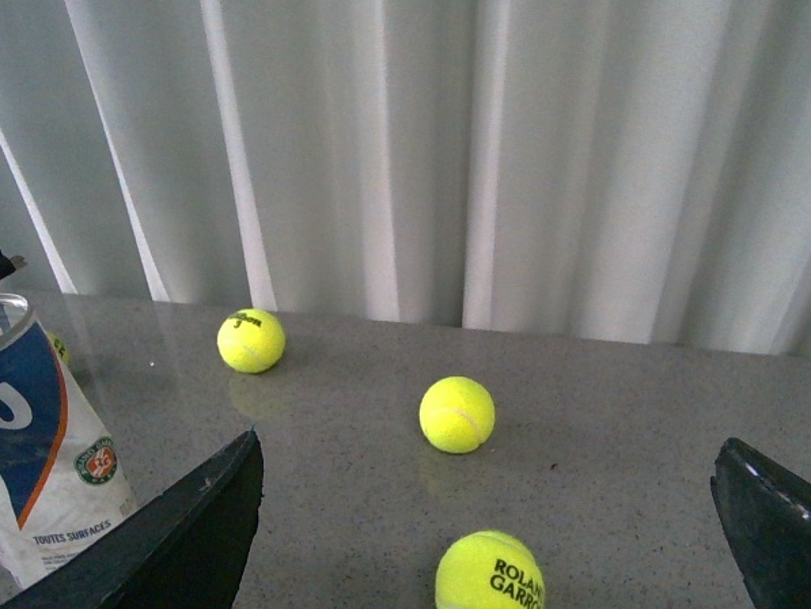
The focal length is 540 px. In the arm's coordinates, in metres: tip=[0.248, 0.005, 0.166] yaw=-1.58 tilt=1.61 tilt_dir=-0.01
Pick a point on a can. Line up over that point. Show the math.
Can: pixel (48, 460)
Where the gripper would land: below the image
Offset right in the image ≈ -0.190 m
Offset up in the image ≈ 0.111 m
Image right, in the arm's axes = (cos(yaw), sin(yaw)) = (cos(-1.58), sin(-1.58)) = (-0.009, -1.000)
Image up, in the arm's axes = (-sin(yaw), cos(yaw)) = (1.000, -0.009)
Move = offset right · image right + offset up · image up = -0.190 · (-0.009, -1.000) + 0.111 · (1.000, -0.009) = (0.113, 0.189) m
Target = tip + move = (0.248, 0.005) + (0.113, 0.189) = (0.361, 0.194) m
Distance to move = √(0.113² + 0.189²) = 0.220 m
Already lined up (within 0.02 m)? 0.220 ≥ 0.02, so no
